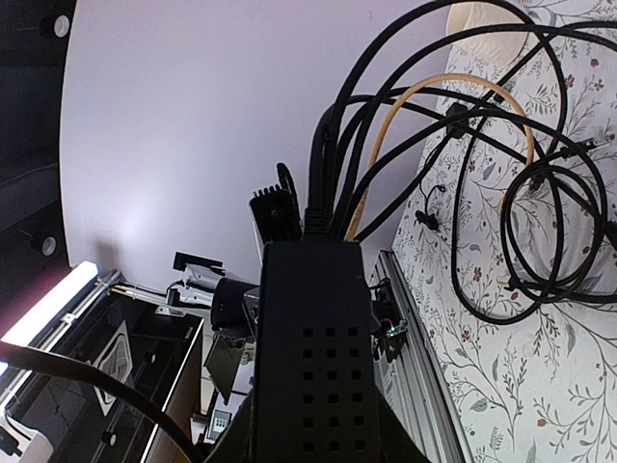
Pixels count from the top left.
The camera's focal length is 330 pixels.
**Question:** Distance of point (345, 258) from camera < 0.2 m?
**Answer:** yes

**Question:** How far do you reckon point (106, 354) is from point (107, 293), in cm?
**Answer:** 337 cm

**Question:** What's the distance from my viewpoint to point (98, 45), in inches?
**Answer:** 24 in

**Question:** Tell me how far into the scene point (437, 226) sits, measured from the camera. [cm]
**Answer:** 52 cm

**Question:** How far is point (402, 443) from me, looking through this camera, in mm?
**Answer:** 67 mm

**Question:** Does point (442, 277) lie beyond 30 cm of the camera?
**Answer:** yes

